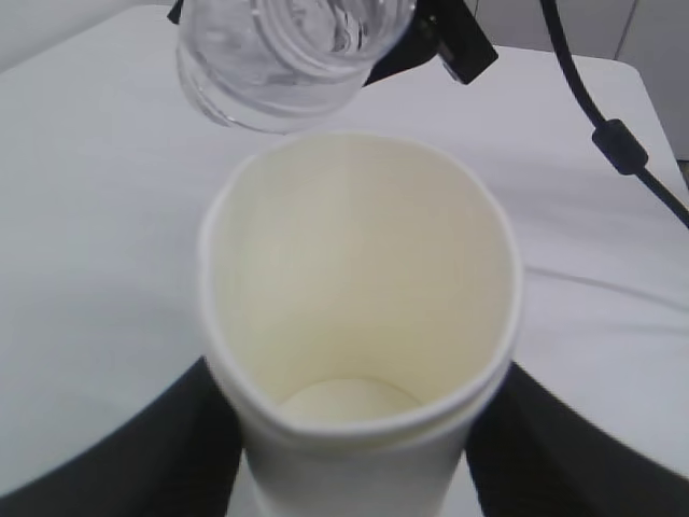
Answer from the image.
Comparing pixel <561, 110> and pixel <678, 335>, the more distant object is pixel <561, 110>.
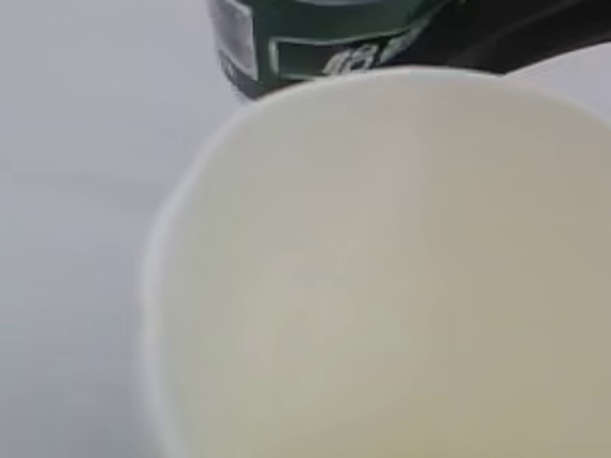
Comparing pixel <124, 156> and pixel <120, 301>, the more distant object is pixel <124, 156>.
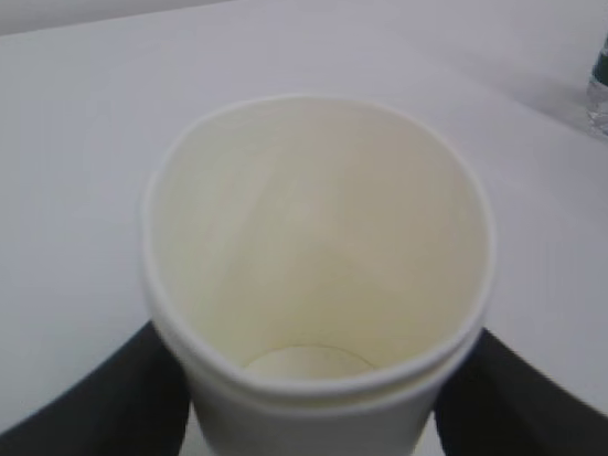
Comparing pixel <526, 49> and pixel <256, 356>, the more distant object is pixel <526, 49>.
